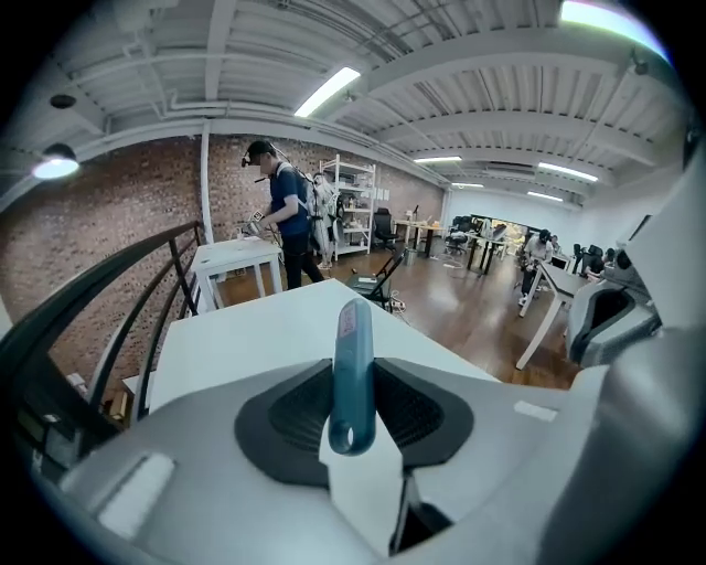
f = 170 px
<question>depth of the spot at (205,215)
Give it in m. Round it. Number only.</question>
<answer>1.9</answer>
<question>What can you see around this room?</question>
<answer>There are white tables, chairs, a shelving unit, a black railing, ceiling lights, several people, and a teal object held in a gripper.</answer>
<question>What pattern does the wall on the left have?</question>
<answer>Reddish-brown brick</answer>
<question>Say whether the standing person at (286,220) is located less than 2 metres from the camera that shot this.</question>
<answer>Yes.</answer>
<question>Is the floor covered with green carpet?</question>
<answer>No, it's shiny brown flooring.</answer>
